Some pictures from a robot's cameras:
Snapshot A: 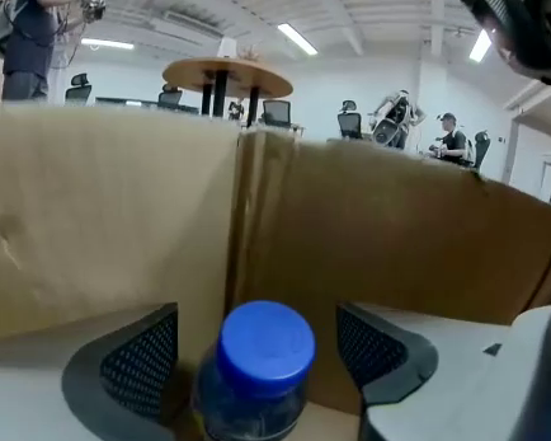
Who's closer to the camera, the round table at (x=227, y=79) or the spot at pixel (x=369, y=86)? Going with the round table at (x=227, y=79).
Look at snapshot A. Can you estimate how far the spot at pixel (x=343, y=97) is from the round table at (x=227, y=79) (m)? 3.64 metres
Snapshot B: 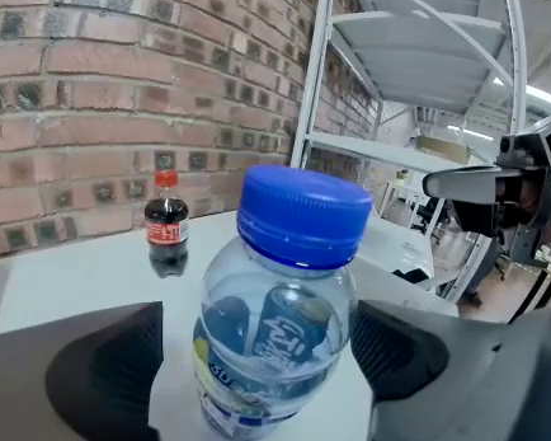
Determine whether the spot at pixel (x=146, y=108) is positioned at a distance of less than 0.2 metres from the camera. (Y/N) N
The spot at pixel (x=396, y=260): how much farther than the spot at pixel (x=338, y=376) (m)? By about 0.55 metres.
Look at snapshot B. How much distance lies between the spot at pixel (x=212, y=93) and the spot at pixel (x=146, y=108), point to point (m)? They're about 0.15 metres apart.
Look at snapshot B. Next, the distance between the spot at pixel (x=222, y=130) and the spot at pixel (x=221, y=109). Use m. Straight line: 0.05 metres.
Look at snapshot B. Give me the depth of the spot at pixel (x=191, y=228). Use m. The spot at pixel (x=191, y=228) sits about 0.42 metres away.
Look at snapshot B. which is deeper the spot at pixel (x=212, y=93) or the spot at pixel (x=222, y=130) The spot at pixel (x=222, y=130) is further.
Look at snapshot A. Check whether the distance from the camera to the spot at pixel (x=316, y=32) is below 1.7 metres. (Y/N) N
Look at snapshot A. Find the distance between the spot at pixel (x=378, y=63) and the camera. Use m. 3.04 metres or so.
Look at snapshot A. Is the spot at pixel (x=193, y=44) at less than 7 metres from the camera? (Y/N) Y
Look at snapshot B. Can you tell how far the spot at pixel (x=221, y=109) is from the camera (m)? Approximately 0.40 metres.
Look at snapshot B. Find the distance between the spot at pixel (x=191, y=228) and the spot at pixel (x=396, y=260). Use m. approx 0.81 metres
